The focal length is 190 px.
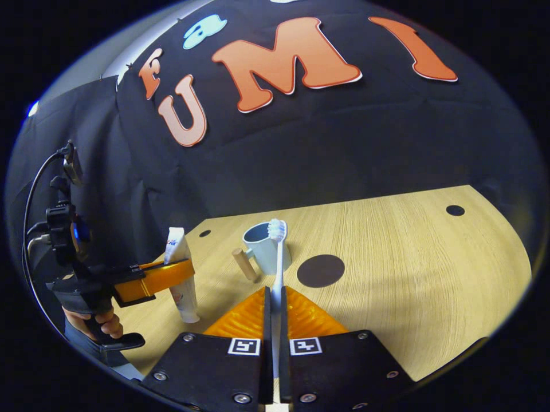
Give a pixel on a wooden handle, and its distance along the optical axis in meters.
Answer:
(244, 265), 0.295 meters

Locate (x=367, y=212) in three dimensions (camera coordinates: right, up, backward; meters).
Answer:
(0.247, -0.019, -0.447)

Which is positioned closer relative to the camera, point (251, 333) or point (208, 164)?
point (251, 333)

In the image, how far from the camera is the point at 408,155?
1.209 feet

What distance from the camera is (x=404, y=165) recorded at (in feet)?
1.288

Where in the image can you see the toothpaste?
(178,243)

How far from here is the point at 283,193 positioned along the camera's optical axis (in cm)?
62.2

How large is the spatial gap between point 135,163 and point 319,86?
3.185ft

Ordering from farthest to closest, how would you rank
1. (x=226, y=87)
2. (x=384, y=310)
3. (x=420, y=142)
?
(x=226, y=87) > (x=420, y=142) > (x=384, y=310)

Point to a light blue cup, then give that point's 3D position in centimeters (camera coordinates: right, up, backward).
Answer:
(260, 248), at (-2.4, -8.2, -30.7)

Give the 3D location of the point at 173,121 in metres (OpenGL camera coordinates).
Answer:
(-0.411, 0.399, -0.592)

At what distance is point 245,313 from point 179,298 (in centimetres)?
16.6

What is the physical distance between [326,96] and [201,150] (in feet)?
1.618

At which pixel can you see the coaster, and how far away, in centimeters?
(321,270), 30.8 centimeters

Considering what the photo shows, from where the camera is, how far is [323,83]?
0.337m

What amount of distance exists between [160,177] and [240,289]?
776 millimetres

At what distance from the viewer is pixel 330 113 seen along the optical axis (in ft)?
1.282

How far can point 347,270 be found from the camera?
287 millimetres

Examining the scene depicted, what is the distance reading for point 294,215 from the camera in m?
0.583

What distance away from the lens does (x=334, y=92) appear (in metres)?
0.346

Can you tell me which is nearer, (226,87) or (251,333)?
(251,333)
